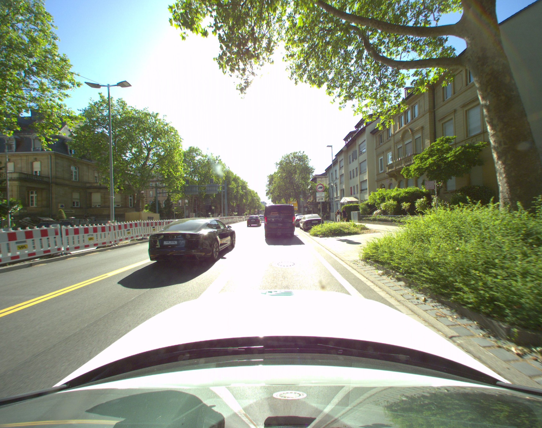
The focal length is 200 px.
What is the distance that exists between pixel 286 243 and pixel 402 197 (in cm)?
1275

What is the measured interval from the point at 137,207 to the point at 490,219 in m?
36.8

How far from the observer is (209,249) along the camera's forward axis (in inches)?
242

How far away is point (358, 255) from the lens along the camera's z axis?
6483mm

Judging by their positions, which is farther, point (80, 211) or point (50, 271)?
point (80, 211)

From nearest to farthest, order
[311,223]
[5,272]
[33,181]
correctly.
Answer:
1. [5,272]
2. [311,223]
3. [33,181]

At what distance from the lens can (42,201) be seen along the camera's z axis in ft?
91.9

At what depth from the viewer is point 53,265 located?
6409 mm

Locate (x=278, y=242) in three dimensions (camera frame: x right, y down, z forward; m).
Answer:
(0.18, 1.59, 11.03)

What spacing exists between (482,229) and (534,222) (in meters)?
0.82

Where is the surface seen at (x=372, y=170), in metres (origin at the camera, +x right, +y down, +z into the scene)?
(13.30, -5.75, 27.73)

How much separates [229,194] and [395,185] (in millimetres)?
54549

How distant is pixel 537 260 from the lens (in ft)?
8.73

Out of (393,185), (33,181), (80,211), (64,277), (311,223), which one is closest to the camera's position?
(64,277)

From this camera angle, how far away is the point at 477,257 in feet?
10.7

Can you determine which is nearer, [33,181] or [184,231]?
[184,231]

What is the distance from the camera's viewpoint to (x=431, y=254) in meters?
3.99

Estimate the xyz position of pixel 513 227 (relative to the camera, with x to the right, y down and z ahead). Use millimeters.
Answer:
(4204, 253, 3575)

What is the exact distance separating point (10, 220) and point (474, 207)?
32019mm

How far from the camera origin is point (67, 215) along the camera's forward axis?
29845 mm

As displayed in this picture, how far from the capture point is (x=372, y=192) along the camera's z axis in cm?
2322

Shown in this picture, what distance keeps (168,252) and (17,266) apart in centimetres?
467

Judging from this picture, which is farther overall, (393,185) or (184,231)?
(393,185)
